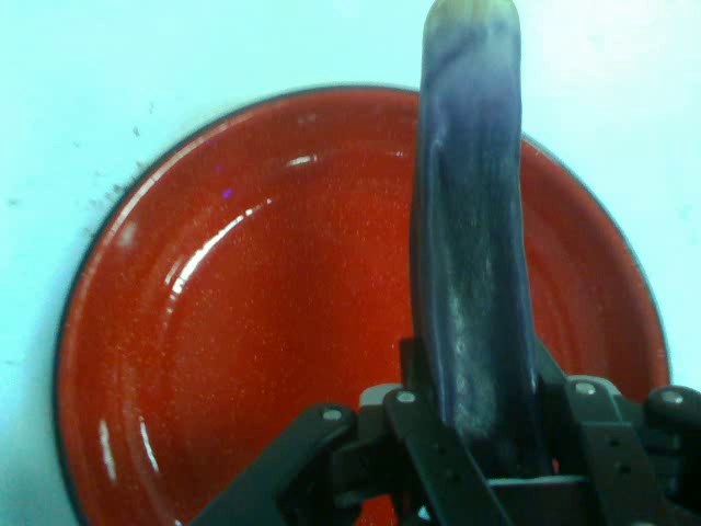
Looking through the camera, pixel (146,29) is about 325 millimetres away.
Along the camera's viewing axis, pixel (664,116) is 354 millimetres out.
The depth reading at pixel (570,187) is 303 millimetres.
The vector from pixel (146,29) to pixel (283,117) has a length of 91 millimetres.
